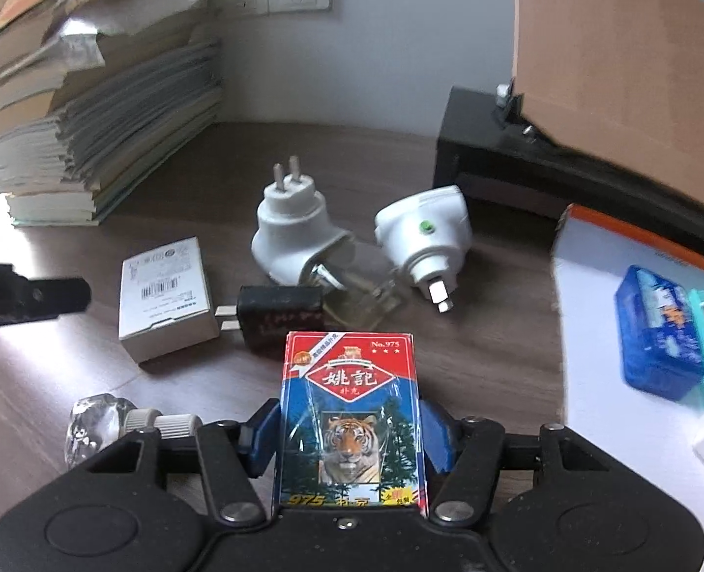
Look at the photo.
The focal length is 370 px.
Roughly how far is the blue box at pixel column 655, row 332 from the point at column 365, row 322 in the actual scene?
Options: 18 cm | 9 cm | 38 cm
18 cm
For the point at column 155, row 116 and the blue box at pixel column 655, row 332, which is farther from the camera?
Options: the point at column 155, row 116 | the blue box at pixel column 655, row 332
the point at column 155, row 116
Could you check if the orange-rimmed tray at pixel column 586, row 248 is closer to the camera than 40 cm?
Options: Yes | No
Yes
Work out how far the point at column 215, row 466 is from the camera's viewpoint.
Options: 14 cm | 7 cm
7 cm
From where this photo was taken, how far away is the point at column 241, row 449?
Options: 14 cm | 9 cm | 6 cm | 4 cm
9 cm
